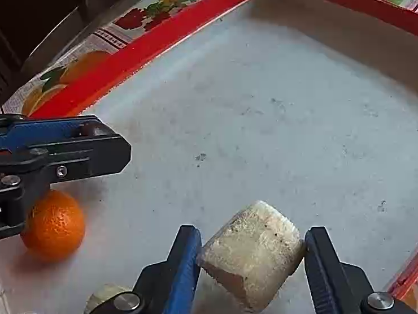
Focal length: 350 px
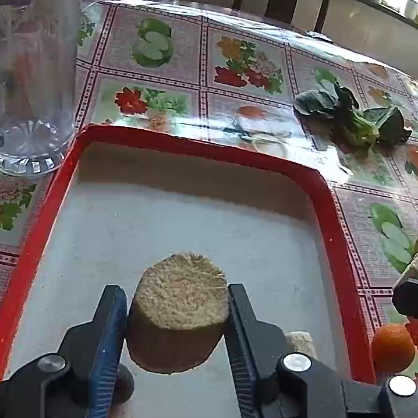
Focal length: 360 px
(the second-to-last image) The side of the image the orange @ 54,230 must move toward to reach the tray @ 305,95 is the right.
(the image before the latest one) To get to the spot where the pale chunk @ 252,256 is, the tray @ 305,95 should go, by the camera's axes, 0.031 m to the left, 0.064 m down and 0.092 m back.
